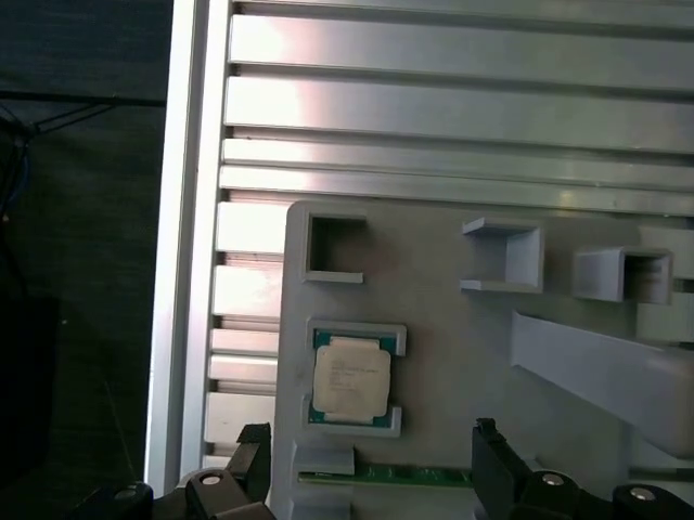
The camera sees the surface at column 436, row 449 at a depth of 26 cm.
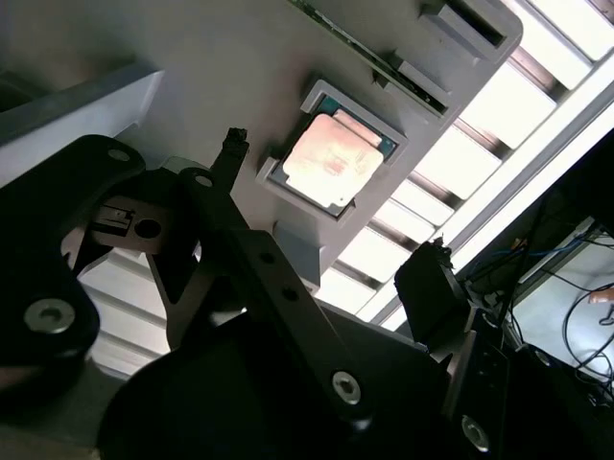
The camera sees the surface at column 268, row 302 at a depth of 7 cm.
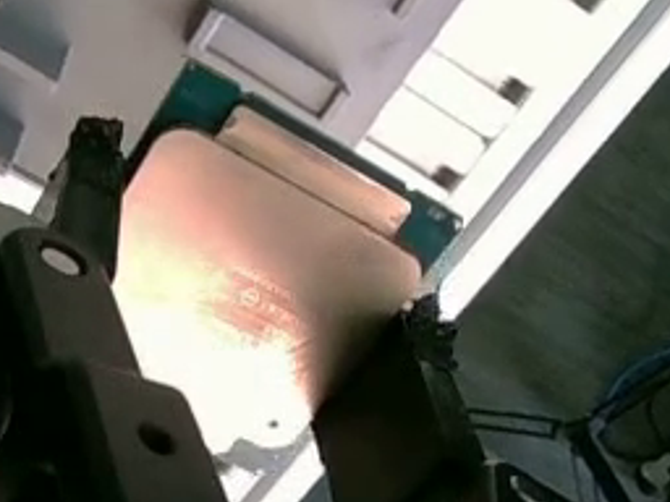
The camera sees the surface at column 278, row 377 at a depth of 15 cm.
